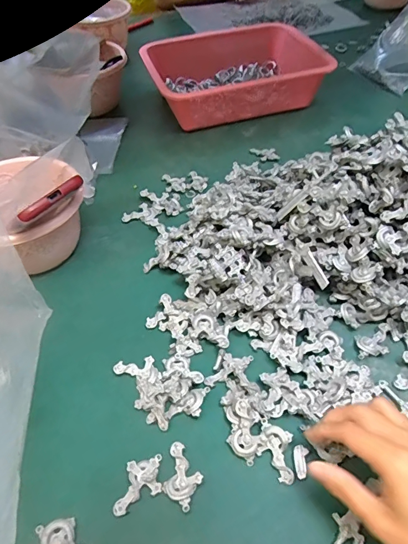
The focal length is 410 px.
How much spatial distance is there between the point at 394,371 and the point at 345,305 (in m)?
0.080

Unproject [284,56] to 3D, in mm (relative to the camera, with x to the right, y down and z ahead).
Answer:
(159, -427, 807)

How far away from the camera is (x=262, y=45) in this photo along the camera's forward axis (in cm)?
81.5

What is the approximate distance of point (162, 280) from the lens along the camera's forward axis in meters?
0.481

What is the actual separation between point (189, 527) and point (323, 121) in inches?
25.87

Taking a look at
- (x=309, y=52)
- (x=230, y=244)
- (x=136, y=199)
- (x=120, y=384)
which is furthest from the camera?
(x=309, y=52)

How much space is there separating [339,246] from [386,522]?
10.16 inches

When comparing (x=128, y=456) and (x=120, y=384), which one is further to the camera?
(x=120, y=384)

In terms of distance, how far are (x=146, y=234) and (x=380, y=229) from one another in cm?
28.1

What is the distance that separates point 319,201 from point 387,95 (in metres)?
0.504

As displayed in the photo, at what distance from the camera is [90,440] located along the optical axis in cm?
34.9

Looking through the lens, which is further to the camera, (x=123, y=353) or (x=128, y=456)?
(x=123, y=353)

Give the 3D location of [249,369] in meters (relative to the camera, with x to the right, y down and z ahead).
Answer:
(0.044, 0.095, 0.396)

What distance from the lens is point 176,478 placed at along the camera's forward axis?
32.9 cm

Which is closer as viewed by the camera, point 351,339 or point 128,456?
point 128,456

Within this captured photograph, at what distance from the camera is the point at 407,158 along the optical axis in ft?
1.283

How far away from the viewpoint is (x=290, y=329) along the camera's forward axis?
407 millimetres

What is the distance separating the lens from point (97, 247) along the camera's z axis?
512 millimetres

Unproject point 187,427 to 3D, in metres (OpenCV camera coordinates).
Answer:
(-0.015, 0.137, 0.359)

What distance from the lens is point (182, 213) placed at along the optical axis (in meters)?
0.560

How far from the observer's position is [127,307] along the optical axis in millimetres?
448

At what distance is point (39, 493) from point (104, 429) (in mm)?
67

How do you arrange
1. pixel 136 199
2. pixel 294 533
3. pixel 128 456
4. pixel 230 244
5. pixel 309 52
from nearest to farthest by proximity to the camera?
pixel 294 533 → pixel 128 456 → pixel 230 244 → pixel 136 199 → pixel 309 52
